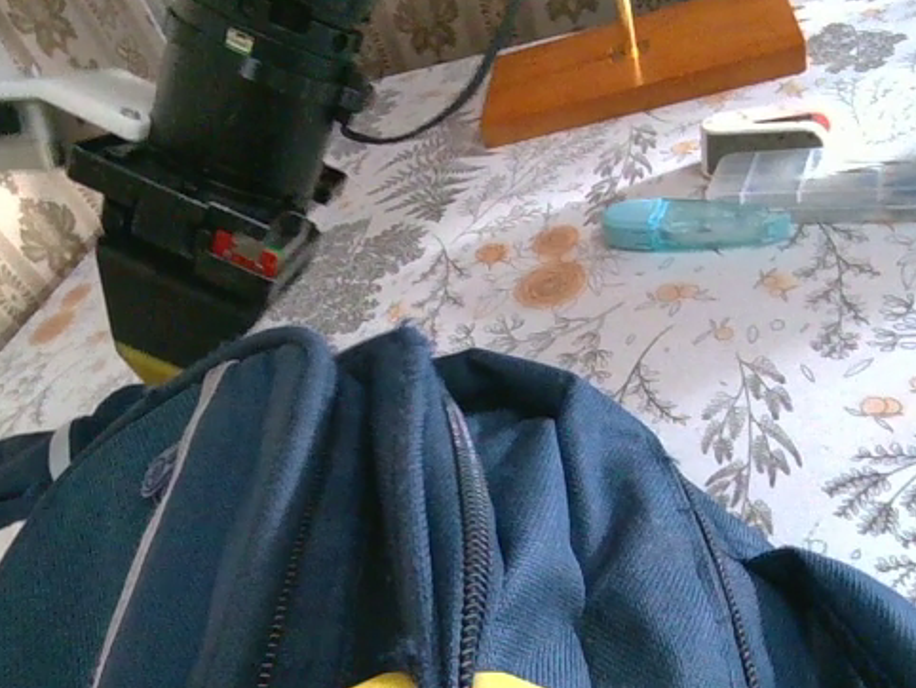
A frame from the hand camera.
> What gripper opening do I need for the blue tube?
About 2.6 centimetres.
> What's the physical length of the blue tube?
About 9.4 centimetres.
